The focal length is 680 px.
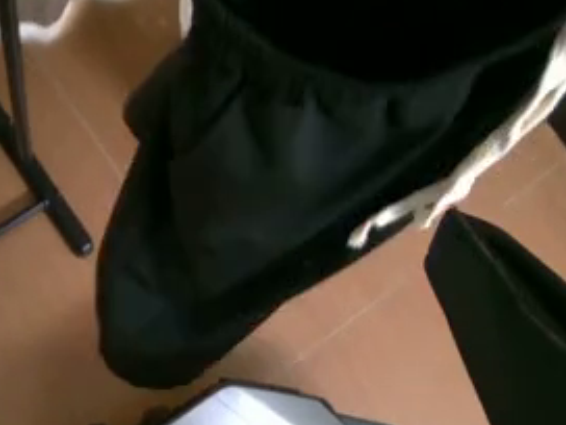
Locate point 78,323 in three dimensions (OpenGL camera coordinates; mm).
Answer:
(-366, -198, -1169)

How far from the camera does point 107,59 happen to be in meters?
1.30

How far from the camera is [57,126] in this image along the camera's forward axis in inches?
48.77

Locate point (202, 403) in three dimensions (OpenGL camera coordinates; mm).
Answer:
(-116, -277, -974)

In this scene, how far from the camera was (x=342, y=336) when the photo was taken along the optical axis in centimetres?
132.0

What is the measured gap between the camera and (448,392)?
4.459ft

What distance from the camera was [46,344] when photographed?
1142 millimetres

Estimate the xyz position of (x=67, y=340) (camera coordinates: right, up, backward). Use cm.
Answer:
(-38.2, -22.7, -115.6)

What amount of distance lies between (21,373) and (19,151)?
0.39m

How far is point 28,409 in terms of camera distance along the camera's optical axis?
3.631 feet

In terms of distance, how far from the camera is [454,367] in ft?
4.52

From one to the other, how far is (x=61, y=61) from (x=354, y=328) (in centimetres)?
75.5

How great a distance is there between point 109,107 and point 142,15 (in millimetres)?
204

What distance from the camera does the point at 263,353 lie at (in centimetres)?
126.4

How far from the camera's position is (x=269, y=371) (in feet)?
4.13

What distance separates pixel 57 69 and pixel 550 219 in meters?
1.04
